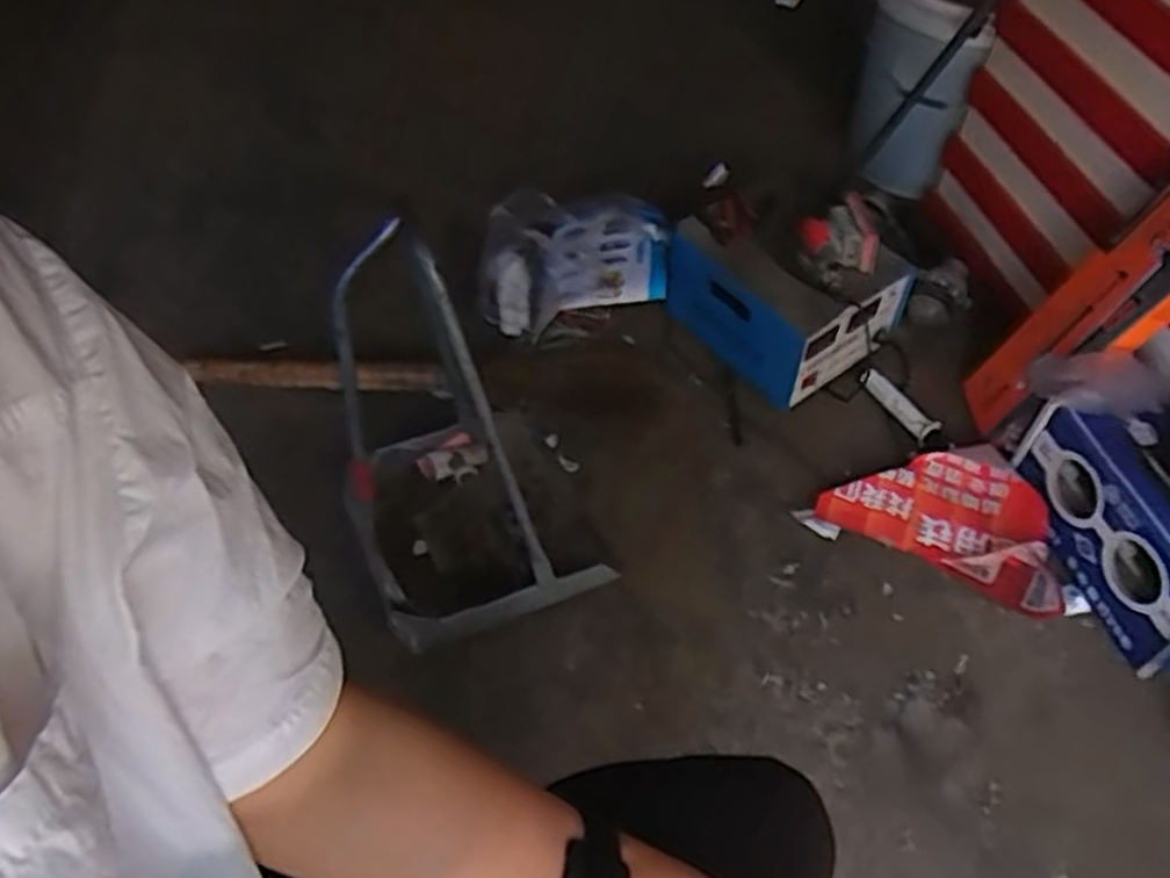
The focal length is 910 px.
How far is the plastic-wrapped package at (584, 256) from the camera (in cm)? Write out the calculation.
Opposite edges: (480, 265), (666, 265)
Physical size ≈ 29.5 cm
Apparent size = 666 − 480 = 186 px
Distance = focal length × physical size ÷ apparent size = 910 × 29.5 ÷ 186 = 144.3 cm
